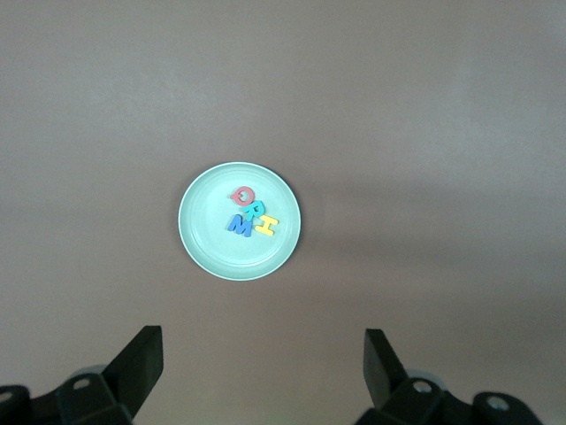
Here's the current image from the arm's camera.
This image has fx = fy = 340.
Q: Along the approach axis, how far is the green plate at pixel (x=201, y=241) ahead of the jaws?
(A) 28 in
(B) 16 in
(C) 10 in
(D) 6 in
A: B
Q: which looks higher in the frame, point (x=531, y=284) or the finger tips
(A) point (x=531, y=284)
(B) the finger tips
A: A
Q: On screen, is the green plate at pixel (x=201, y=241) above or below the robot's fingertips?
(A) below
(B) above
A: B
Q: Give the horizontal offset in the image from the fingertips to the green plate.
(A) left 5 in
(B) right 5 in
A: A
